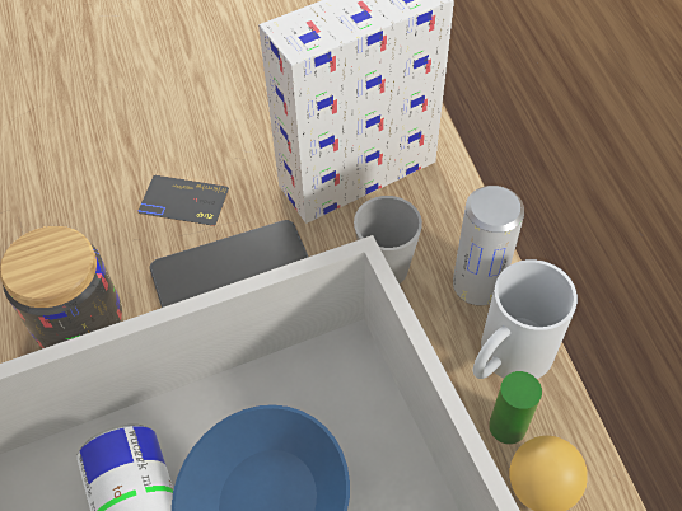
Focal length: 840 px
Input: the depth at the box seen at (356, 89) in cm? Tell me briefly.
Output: It's roughly 78.7 centimetres from the lens.
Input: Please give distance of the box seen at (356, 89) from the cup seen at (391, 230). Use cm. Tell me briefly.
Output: approx 15.0 centimetres
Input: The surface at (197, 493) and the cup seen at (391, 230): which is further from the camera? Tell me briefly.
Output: The cup seen at (391, 230), it's more distant.
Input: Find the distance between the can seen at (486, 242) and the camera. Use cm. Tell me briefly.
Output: Approximately 75.0 centimetres.
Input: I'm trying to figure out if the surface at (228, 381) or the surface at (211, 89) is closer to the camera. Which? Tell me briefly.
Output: It's the surface at (228, 381).
